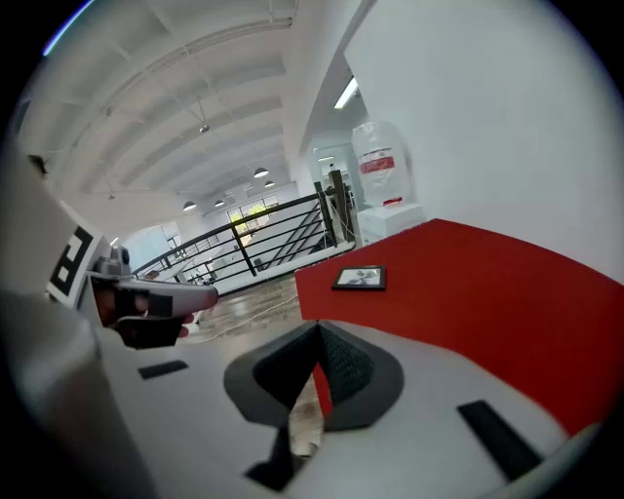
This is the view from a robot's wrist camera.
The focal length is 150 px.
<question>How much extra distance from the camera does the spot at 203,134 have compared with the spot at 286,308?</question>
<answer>0.95 m</answer>
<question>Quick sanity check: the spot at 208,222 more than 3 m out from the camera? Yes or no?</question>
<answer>yes</answer>
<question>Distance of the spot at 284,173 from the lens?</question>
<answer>4.85 m</answer>
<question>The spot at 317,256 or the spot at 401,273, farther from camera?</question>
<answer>the spot at 317,256</answer>
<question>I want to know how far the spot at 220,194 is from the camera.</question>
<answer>4.69 m</answer>
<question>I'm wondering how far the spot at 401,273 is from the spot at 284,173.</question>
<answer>5.40 m</answer>
